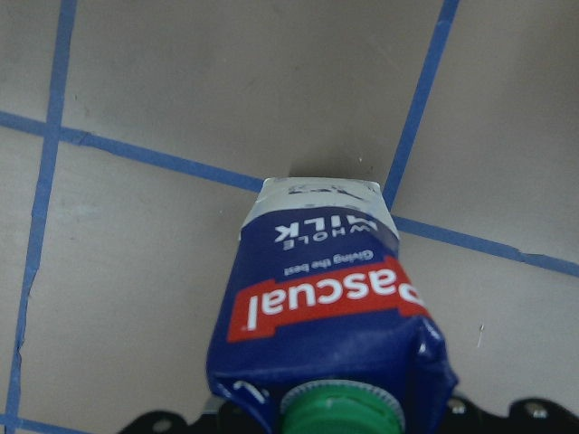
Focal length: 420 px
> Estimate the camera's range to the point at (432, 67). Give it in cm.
28.1 centimetres
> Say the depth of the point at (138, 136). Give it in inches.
11.3 inches
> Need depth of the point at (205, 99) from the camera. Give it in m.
0.283 metres
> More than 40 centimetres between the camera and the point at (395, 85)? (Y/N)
N
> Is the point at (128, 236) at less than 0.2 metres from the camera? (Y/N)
N
